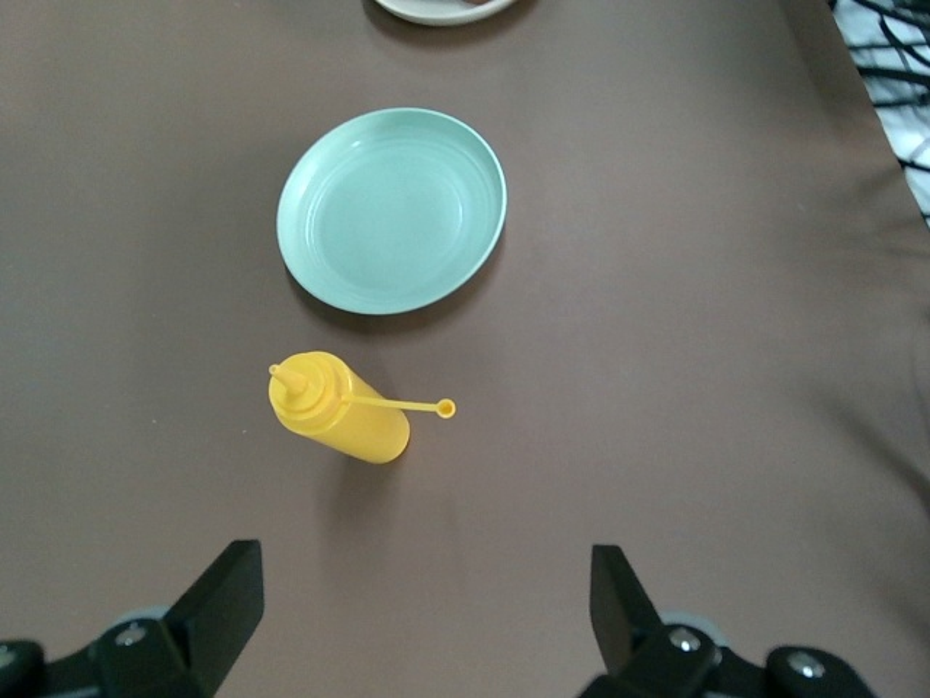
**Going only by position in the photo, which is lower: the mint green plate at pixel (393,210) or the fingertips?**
The fingertips.

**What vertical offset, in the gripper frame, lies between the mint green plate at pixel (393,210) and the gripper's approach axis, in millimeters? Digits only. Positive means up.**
145

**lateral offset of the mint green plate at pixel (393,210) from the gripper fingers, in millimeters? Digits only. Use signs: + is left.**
52

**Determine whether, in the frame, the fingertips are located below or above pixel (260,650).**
Above.

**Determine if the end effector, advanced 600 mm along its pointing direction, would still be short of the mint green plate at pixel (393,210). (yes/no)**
No.

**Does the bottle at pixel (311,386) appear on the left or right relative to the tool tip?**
left

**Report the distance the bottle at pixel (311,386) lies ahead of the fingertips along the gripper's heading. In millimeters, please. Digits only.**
140

